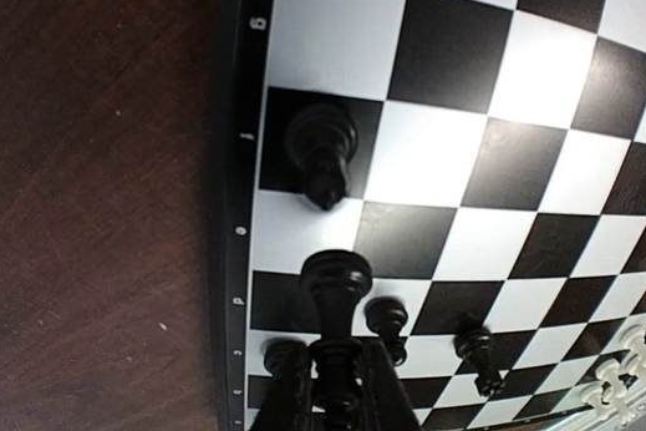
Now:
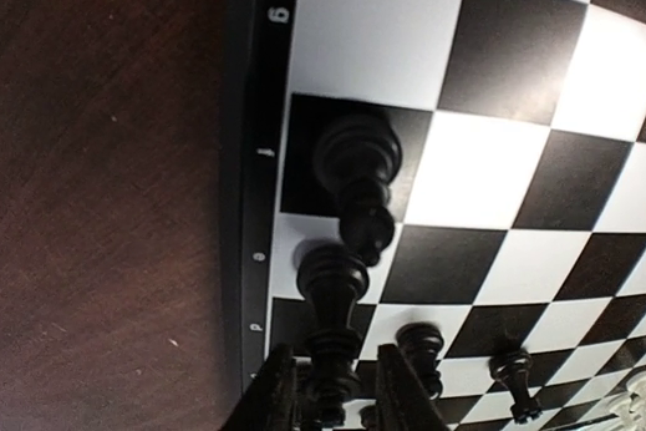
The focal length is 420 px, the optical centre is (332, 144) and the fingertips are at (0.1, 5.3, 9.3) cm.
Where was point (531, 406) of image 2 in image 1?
[493, 378]
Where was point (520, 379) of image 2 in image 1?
[483, 355]
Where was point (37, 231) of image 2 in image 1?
[42, 218]
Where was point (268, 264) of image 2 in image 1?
[248, 238]
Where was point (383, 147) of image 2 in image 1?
[342, 129]
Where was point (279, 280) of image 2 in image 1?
[259, 254]
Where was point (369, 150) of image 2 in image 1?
[330, 130]
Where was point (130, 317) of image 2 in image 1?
[123, 301]
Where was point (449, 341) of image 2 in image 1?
[414, 317]
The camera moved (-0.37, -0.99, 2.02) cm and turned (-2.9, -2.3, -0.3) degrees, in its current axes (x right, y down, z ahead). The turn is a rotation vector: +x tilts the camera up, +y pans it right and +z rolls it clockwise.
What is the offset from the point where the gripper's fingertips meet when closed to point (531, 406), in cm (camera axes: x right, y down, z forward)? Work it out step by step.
In image 1: (493, 378)
Lens distortion: too large to triangulate
Depth by eye ≈ 11.8 cm
Right of the camera ≈ 7.1 cm
Down from the camera ≈ 9.3 cm
From the fingertips = (right, down, depth) - fingertips = (7.1, 9.3, 11.8) - (0.1, 5.3, 9.3) = (7.0, 4.0, 2.5) cm
Would closing now pinch that exact spot? no
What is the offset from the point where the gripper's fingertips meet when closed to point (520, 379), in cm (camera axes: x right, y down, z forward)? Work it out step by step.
In image 1: (483, 355)
Lens distortion: too large to triangulate
Depth by eye ≈ 13.0 cm
Right of the camera ≈ 7.1 cm
Down from the camera ≈ 8.8 cm
From the fingertips = (right, down, depth) - fingertips = (7.1, 8.8, 13.0) - (0.1, 5.3, 9.3) = (7.0, 3.5, 3.7) cm
Would closing now pinch that exact spot? no
